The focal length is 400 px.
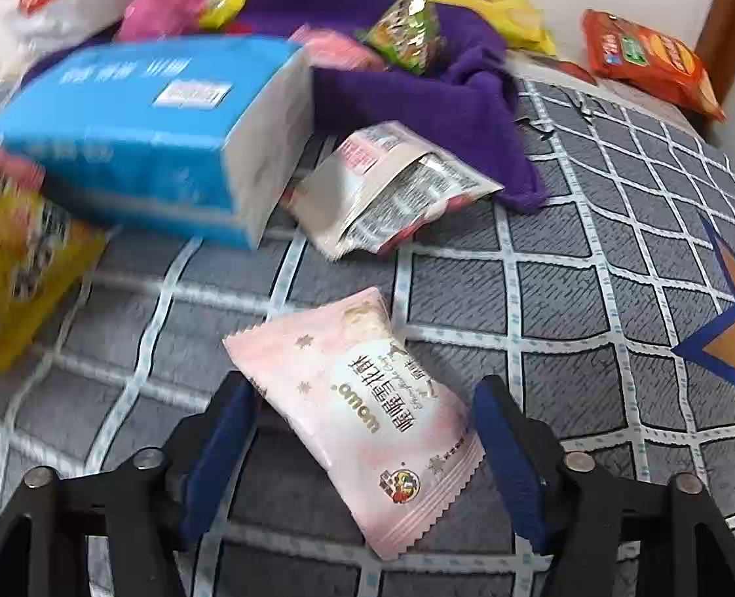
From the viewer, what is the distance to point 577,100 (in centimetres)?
24.6

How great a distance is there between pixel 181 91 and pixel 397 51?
16.5cm

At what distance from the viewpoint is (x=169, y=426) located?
10.9 cm

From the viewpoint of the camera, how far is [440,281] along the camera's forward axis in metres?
0.150

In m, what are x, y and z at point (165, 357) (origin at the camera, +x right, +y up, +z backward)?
(-0.068, -0.021, -0.124)

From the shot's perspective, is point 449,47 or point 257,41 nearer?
point 257,41

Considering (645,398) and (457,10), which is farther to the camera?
(457,10)

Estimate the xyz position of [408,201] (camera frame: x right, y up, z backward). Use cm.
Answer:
(1.5, 3.6, -14.7)

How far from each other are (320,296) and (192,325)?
0.047m

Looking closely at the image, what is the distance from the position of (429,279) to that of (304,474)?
0.273ft

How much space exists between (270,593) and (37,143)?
0.589 feet

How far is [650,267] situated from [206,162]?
194mm

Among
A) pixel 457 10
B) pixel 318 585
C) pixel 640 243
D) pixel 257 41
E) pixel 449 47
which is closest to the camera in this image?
pixel 318 585

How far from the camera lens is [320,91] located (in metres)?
0.177

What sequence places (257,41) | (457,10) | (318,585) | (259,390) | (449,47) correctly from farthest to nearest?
(457,10) → (449,47) → (257,41) → (259,390) → (318,585)

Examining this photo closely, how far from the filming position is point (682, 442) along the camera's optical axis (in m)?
0.109

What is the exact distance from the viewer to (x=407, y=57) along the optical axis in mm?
223

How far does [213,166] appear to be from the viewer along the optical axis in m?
0.114

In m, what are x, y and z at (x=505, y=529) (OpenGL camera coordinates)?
(0.039, -0.066, -0.096)

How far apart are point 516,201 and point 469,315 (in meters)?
0.066

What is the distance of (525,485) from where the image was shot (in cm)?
7.5

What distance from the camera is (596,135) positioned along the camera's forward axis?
0.738ft

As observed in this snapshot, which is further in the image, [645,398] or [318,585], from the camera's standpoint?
[645,398]
